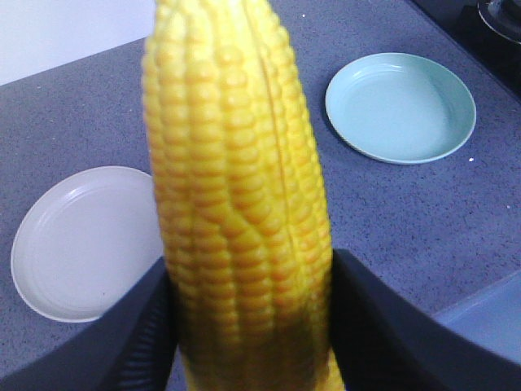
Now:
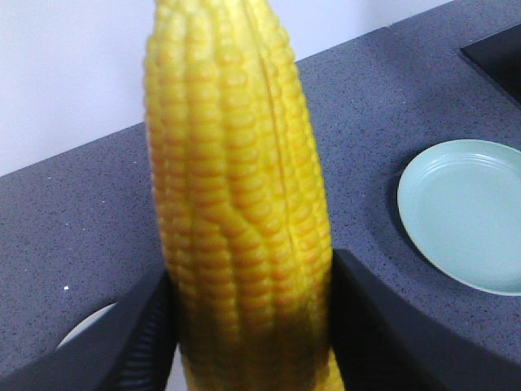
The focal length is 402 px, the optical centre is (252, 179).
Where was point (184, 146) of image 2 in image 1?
moved
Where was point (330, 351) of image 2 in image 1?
on the gripper
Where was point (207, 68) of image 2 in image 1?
moved
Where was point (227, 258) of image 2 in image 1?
moved
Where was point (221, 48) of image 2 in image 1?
moved
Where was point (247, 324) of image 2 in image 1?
moved
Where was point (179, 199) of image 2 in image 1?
moved
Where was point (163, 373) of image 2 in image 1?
on the gripper
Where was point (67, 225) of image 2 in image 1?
[49, 114]
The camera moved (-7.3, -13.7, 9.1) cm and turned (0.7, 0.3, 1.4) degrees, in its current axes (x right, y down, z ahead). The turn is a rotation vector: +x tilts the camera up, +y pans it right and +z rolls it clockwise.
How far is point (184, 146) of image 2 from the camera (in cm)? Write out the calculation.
Match in image 1: it moved, so can't triangulate
Estimated depth ≈ 8.7 cm
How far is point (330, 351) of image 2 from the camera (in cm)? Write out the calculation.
Match in image 1: it moves with the camera, so can't triangulate
Estimated depth ≈ 10.6 cm
